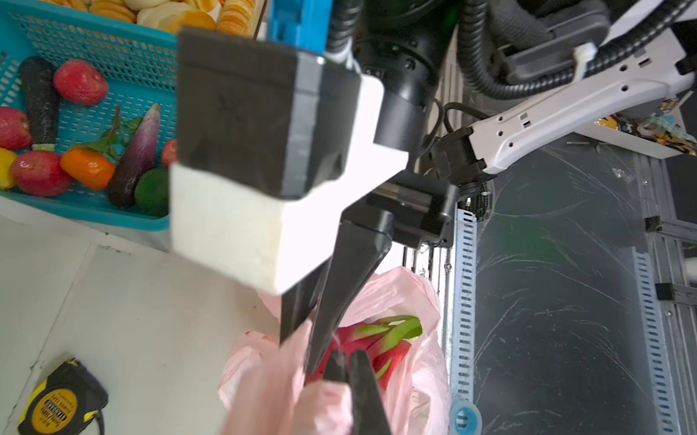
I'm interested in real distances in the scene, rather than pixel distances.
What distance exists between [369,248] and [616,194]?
2.404 feet

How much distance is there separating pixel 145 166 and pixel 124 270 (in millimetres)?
142

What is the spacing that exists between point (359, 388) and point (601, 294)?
0.662 m

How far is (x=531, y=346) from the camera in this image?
491 mm

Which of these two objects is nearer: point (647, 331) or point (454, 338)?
point (454, 338)

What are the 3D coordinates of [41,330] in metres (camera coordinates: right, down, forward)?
(-0.265, 0.090, 0.254)

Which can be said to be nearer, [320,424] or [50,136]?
[320,424]

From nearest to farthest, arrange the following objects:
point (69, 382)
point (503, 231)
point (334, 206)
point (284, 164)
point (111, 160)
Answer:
1. point (284, 164)
2. point (334, 206)
3. point (69, 382)
4. point (111, 160)
5. point (503, 231)

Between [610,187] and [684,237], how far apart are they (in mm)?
165

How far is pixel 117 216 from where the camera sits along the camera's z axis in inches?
13.21

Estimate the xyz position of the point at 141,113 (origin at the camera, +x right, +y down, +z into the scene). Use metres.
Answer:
(-0.342, -0.163, 0.472)

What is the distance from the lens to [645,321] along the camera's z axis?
1.771 feet

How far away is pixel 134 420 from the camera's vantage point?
0.383m

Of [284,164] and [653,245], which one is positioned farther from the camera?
[653,245]

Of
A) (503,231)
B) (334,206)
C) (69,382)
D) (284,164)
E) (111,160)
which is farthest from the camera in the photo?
(503,231)

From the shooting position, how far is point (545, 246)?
0.542 m

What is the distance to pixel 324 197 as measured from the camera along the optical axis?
0.065m

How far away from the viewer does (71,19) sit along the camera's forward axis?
383mm

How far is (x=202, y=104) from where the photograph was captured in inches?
2.06

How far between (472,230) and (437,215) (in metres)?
0.437

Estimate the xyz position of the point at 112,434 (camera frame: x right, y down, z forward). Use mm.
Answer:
(-296, 254, 376)

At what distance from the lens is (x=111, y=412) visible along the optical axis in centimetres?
38.0

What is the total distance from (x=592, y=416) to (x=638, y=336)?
170mm
